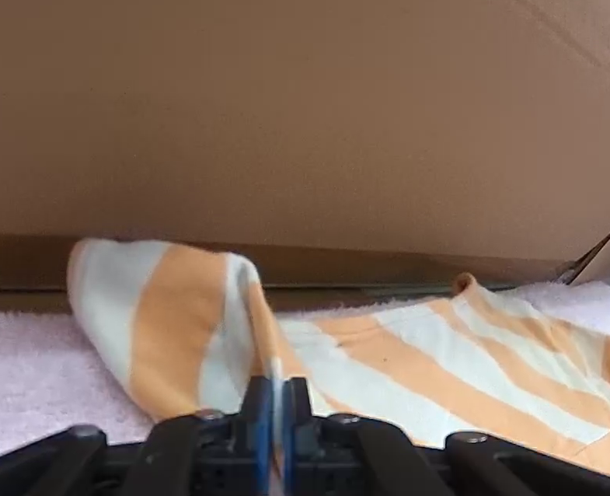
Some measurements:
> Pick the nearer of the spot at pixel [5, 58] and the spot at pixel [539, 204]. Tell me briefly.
It looks like the spot at pixel [5, 58] is nearer.
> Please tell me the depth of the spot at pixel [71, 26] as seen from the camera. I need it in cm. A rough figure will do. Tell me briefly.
That's 13 cm.
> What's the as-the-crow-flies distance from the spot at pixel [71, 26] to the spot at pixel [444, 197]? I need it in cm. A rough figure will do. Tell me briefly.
They're about 20 cm apart.
